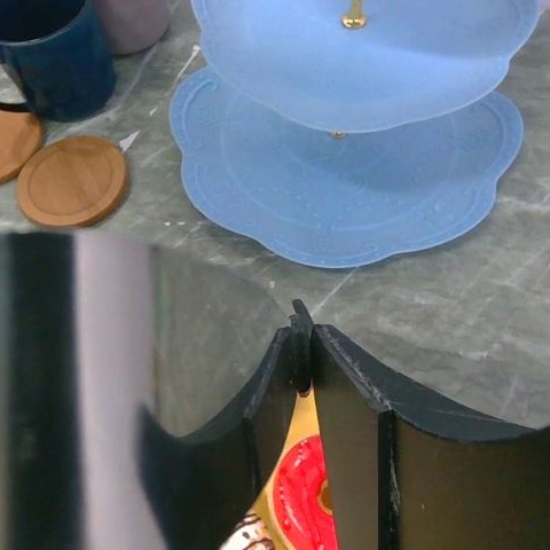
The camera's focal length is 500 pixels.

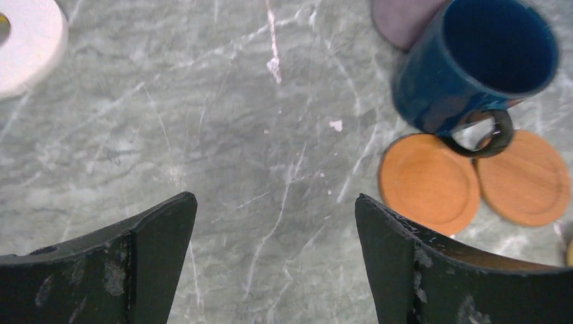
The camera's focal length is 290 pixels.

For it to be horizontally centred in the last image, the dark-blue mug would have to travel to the left.
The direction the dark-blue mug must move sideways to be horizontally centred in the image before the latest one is right.
